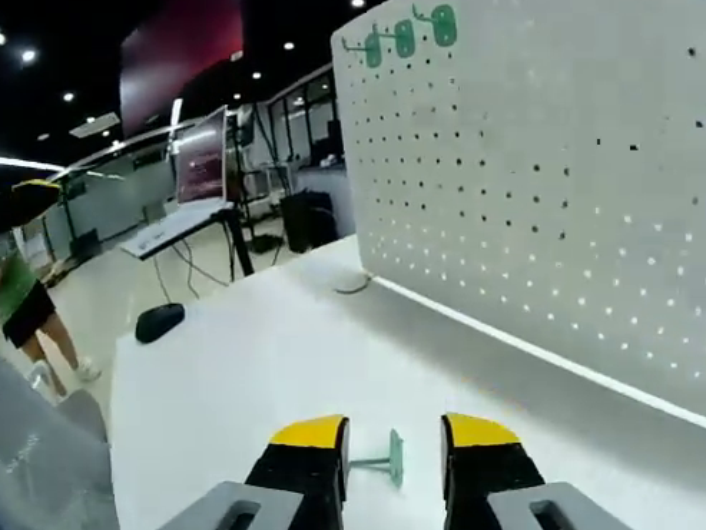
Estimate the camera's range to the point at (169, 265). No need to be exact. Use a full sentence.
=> The camera sees the point at (169, 265) at a depth of 3419 mm.
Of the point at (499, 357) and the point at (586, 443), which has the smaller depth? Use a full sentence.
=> Weighing the point at (499, 357) against the point at (586, 443) for camera distance, the nearer is the point at (586, 443).
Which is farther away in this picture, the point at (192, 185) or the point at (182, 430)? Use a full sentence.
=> Comparing how far the point at (192, 185) and the point at (182, 430) are from the camera, the farther is the point at (192, 185).
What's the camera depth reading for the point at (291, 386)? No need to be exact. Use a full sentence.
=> The point at (291, 386) appears at a camera distance of 278 mm.
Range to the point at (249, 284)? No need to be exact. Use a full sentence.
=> The picture puts the point at (249, 284) at a depth of 523 mm.
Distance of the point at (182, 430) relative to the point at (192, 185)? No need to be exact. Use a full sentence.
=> distance from the point at (192, 185) to the point at (182, 430) is roughly 714 mm
